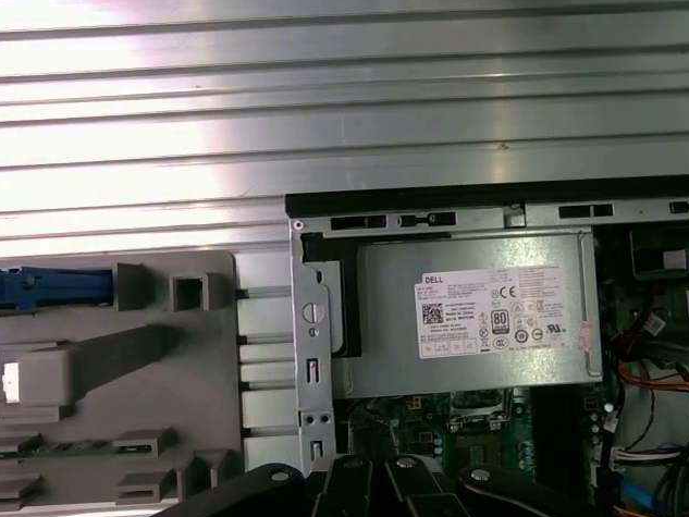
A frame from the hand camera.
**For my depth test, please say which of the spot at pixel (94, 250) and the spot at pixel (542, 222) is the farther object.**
The spot at pixel (94, 250)

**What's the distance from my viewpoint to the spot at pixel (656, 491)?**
Around 11.9 inches

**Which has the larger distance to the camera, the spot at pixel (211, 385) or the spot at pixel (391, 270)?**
The spot at pixel (211, 385)

